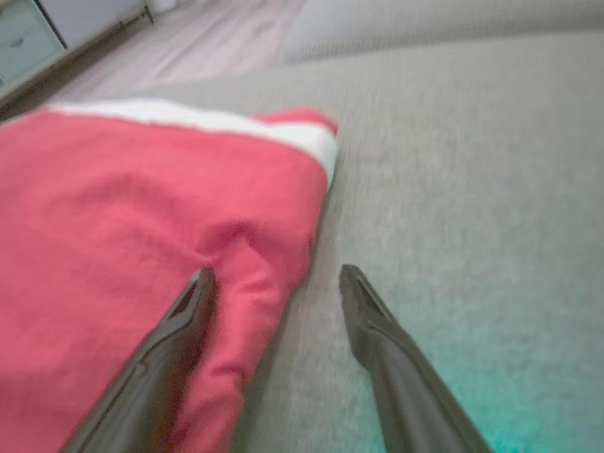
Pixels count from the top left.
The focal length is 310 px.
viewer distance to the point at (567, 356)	8.4 centimeters
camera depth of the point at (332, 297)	10.6 centimeters
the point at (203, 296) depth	9.1 centimeters
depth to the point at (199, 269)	10.0 centimeters
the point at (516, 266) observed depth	10.3 centimeters
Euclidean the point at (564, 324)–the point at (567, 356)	0.9 centimeters
